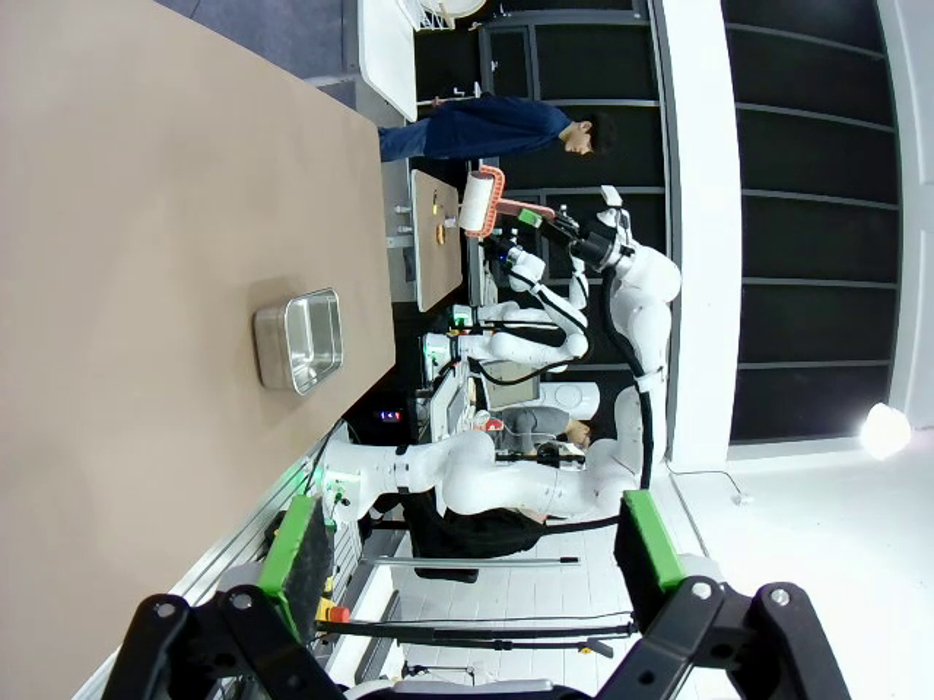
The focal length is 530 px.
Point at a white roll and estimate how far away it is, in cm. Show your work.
Location: (477, 193)
Edge pixels: (469, 231), (482, 175)
Apparent size = √((482 − 469)² + (231 − 175)²) = 57 px
True size ≈ 10.2 cm
Distance = focal length × true size ÷ apparent size = 530 × 10.2 ÷ 57 = 94.8 cm
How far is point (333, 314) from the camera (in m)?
0.801
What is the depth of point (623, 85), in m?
3.785
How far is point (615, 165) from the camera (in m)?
4.012
